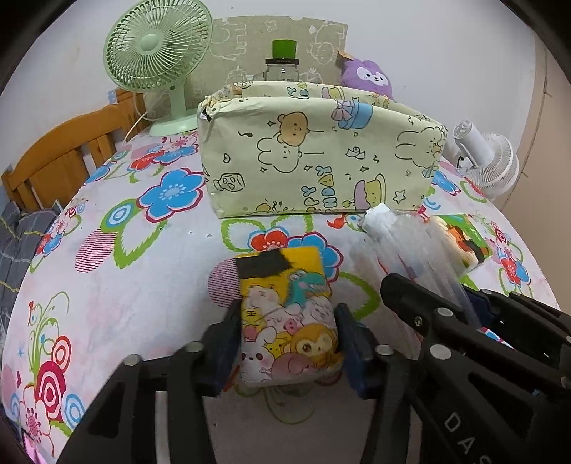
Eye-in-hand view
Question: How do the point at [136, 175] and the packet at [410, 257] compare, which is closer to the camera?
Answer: The packet at [410, 257].

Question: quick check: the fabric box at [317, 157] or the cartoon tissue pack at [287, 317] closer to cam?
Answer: The cartoon tissue pack.

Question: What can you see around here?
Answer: There's a flowery table with a small cartoon-printed pack, a cartoon-patterned box, a green fan, a smaller white fan, a purple toy and a wooden chair.

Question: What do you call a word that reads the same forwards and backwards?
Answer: A palindrome.

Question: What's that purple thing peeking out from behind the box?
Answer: It looks like a purple toy with a cartoon face.

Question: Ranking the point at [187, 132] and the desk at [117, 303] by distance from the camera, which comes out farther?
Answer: The point at [187, 132].

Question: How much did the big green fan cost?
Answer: I can't tell its price from a photo.

